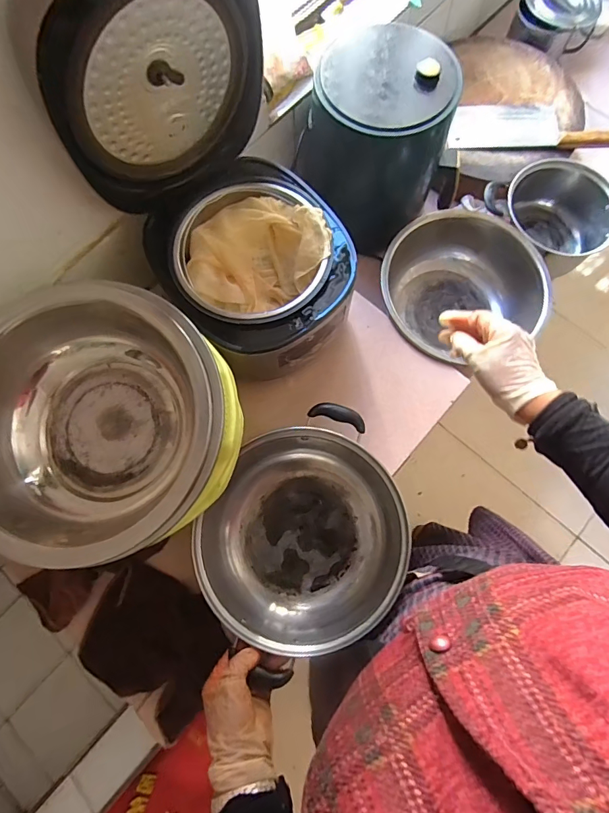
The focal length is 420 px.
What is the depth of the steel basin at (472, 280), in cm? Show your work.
Edge pixels: (380, 288), (551, 288)
True size ≈ 30.8 cm
Size in pixels = 551 − 380 = 171 px
Depth = focal length × true size / size in pixels = 420 × 30.8 / 171 = 75.6 cm
